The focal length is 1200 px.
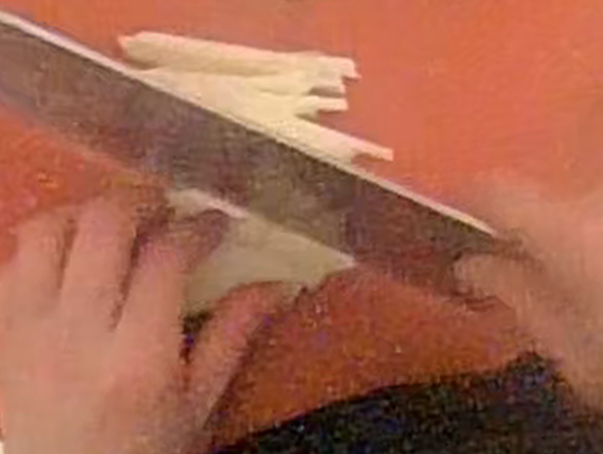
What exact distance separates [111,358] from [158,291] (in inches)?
1.07

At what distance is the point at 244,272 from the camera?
1.433ft

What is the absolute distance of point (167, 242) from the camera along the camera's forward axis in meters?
0.395

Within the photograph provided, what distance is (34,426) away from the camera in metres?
0.392

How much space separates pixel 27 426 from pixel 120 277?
0.198 ft

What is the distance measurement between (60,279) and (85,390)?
0.036 meters

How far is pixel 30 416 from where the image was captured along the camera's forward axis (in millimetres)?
393

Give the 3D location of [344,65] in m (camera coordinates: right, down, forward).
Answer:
(0.016, -0.060, 0.448)

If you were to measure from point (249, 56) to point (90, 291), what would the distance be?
0.376ft

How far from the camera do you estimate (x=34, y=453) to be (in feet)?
1.289

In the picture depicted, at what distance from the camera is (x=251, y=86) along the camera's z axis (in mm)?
436

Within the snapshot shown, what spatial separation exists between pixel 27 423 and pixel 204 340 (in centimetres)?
6.6

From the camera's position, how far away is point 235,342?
16.46 inches

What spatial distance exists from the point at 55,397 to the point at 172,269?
5.6 centimetres

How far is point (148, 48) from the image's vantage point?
0.433m

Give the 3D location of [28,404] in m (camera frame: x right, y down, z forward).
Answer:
(-0.090, 0.058, 0.392)

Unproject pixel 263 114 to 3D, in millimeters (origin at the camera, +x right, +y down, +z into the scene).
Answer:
(-14, -41, 434)

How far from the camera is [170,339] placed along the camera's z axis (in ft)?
1.282
